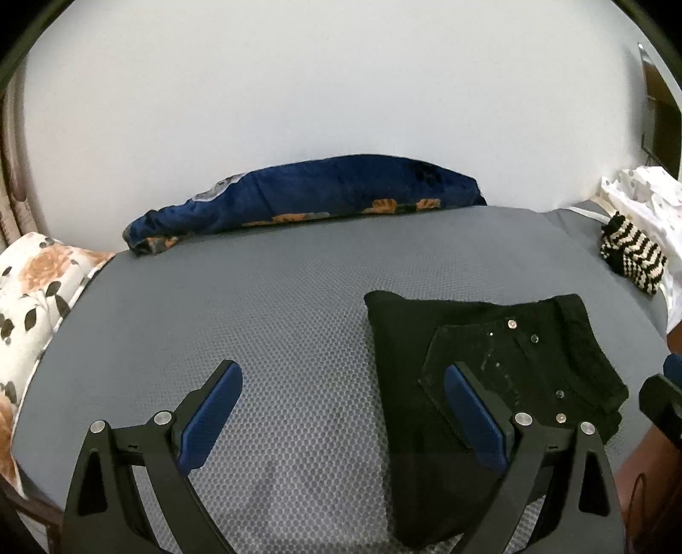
Q1. Tell which is farther away: the spot at <513, 433> or the spot at <218, 354>. Return JSON.
A1. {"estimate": "spot at <218, 354>"}

Q2. Depth ordering question: the spot at <465, 118> in front of the spot at <543, 170> relative to the camera? Return JSON.
A2. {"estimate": true}

Q3. ok so the spot at <281, 337> and the spot at <287, 94>, which one is further away from the camera in this shot
Return JSON.
A3. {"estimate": "spot at <287, 94>"}

Q4. If I'm looking through this camera, how far away is the spot at <433, 215> in millimetres? Return JSON.
A4. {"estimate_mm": 516}

